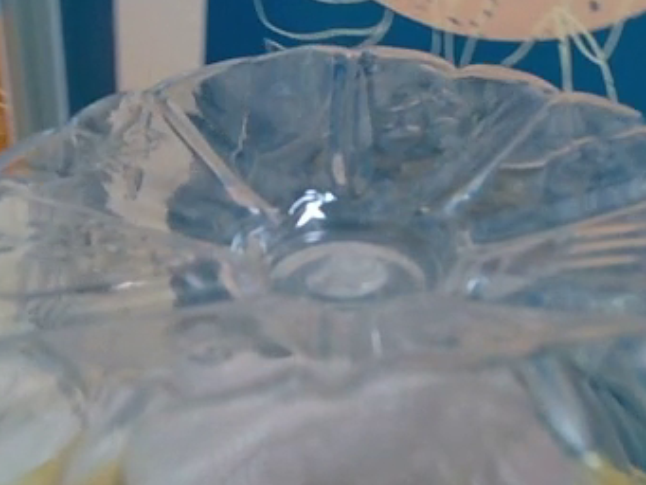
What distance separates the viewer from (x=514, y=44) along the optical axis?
271 millimetres

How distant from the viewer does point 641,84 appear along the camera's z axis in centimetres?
23.9

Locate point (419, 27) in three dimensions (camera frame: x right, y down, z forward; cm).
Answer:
(4.0, -8.9, 30.4)

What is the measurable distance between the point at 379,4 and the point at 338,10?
2.7 cm

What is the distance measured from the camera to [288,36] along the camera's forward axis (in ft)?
1.213

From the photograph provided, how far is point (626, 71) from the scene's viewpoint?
24.2 cm

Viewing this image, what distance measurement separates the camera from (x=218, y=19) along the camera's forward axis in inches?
16.21

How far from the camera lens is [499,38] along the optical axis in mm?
275

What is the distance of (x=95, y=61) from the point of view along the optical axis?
55.3 centimetres

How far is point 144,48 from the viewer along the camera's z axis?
1.603 feet

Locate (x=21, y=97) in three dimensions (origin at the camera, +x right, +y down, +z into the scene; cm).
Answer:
(-25.5, -12.3, 62.6)

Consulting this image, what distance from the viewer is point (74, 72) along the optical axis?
1.938ft

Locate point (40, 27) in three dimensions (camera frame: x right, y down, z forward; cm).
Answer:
(-22.5, -17.2, 58.8)
